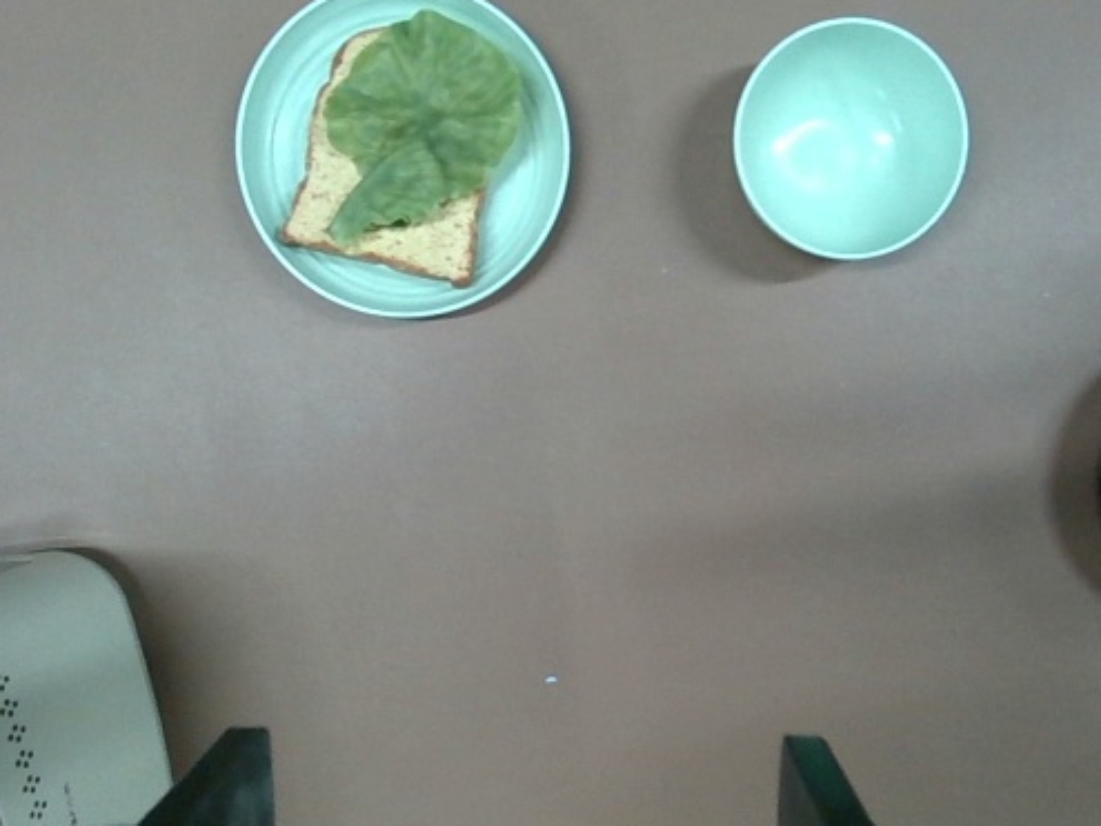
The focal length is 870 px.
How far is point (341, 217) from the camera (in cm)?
50.9
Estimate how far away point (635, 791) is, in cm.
57.5
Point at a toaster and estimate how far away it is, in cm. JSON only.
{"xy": [12, 735], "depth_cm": 41.5}
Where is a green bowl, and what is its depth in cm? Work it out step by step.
Pixel: (852, 123)
Edge pixels: (851, 18), (851, 259)
Apparent span = 259 - 18 = 241 px
Physical span ≈ 13.5 cm
Distance = focal length × physical span / apparent span = 870 × 13.5 / 241 = 48.7 cm
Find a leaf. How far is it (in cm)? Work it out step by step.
Pixel: (423, 112)
Edge pixels: (338, 241), (480, 35)
Apparent span = √((480 - 338)² + (241 - 35)²) = 250 px
Physical span ≈ 14.7 cm
Distance = focal length × physical span / apparent span = 870 × 14.7 / 250 = 51.2 cm
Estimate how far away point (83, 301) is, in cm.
54.1
